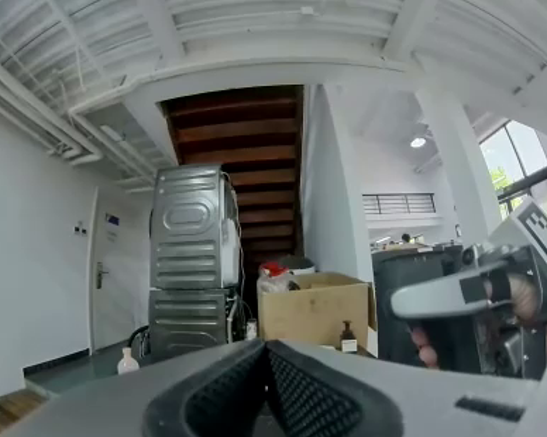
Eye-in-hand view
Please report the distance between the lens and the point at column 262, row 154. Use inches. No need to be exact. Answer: 85 inches.
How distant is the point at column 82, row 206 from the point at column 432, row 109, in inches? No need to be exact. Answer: 145 inches.
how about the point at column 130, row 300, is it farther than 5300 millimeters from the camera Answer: No.
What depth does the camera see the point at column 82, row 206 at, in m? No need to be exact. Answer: 2.05 meters.
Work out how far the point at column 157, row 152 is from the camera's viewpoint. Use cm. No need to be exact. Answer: 261 centimeters.
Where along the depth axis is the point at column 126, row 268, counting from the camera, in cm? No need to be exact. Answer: 278 centimeters.
